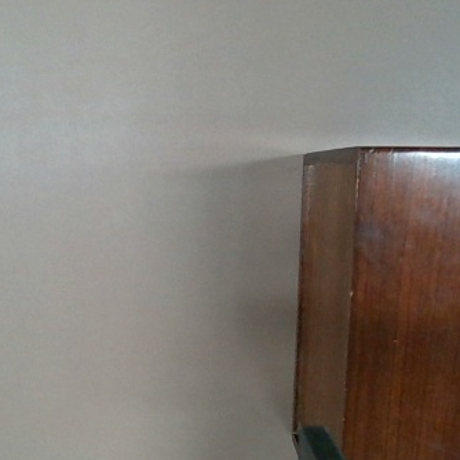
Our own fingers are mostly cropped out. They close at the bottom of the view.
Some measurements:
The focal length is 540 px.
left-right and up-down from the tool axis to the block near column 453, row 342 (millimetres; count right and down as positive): (230, 31)
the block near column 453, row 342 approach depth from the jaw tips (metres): 0.253
